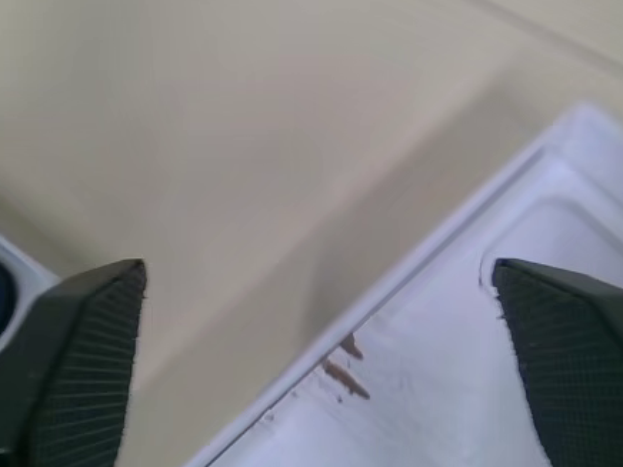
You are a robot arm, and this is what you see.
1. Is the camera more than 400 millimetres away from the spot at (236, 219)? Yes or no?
No
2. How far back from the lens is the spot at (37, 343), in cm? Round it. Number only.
6
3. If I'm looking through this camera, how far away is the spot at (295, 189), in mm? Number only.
168
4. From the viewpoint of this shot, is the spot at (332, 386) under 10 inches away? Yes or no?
Yes
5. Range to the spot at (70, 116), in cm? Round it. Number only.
17
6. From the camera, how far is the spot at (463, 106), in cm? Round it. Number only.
18
